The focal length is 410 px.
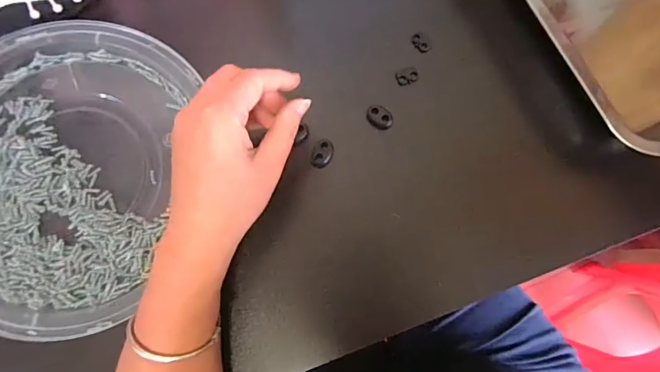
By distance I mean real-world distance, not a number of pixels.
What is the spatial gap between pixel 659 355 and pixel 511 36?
565 millimetres

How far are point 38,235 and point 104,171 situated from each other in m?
0.07

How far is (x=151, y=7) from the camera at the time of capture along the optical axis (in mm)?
393

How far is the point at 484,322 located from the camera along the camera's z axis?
0.44 m

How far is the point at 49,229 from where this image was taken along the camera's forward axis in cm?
32.9

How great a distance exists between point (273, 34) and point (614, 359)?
708 mm

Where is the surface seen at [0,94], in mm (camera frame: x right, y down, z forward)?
(-270, -75, 347)

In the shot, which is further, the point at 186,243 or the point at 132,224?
the point at 132,224

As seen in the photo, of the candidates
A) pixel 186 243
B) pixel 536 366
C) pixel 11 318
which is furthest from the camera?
pixel 536 366

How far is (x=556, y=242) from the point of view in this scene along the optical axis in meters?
0.43

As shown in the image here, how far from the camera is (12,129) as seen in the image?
1.123 feet

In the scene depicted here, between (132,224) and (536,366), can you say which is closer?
(132,224)

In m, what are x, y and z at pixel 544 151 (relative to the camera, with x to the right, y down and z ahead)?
(0.217, -0.036, 0.411)

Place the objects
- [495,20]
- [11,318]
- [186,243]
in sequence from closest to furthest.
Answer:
[186,243] < [11,318] < [495,20]

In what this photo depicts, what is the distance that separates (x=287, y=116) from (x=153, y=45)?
0.512ft

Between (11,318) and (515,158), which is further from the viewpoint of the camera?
(515,158)

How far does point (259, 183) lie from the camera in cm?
26.2

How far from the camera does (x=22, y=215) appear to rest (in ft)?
1.09

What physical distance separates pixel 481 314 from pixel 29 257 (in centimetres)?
41.4

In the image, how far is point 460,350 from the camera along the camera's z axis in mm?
443

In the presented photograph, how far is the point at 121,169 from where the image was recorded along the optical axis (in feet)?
1.10

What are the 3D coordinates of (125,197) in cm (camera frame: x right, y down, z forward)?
(-16.1, 0.9, 33.4)

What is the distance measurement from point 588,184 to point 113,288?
0.43 m
